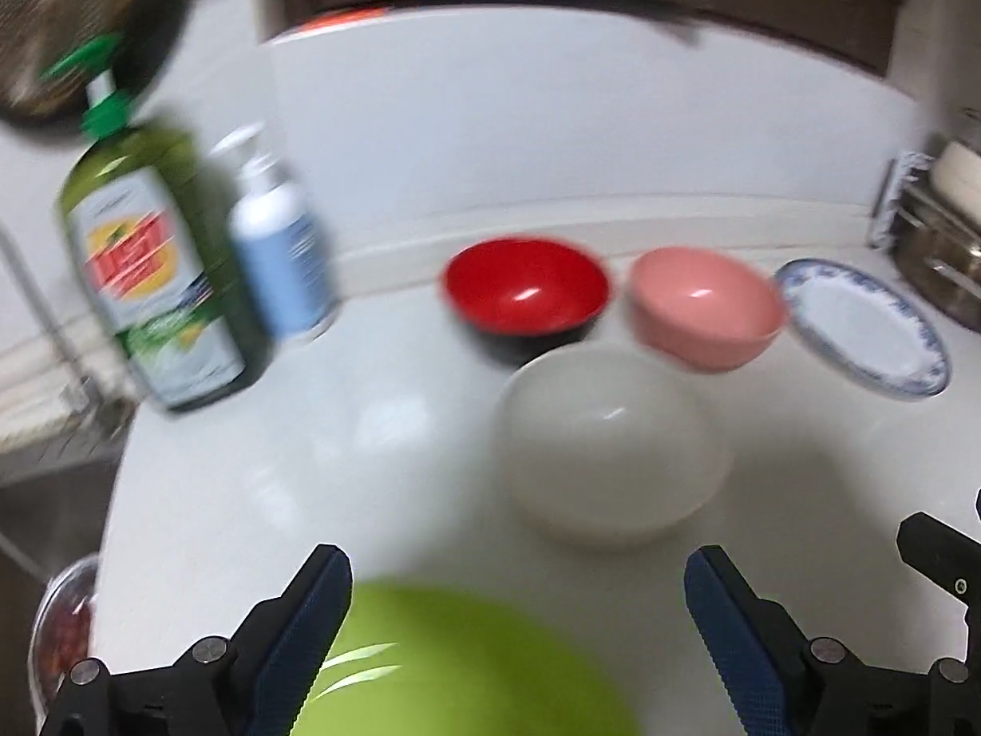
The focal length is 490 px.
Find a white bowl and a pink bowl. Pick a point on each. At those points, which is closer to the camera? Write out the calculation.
White bowl: at (610, 448), depth ≈ 29.7 cm
Pink bowl: at (703, 307), depth ≈ 37.6 cm
Compare the depths: 29.7 < 37.6
Answer: white bowl
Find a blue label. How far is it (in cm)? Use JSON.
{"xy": [286, 267], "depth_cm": 31.0}
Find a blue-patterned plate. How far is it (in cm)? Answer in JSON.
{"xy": [863, 325], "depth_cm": 40.0}
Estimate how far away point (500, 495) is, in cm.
27.7
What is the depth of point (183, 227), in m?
0.227
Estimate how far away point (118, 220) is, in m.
0.195
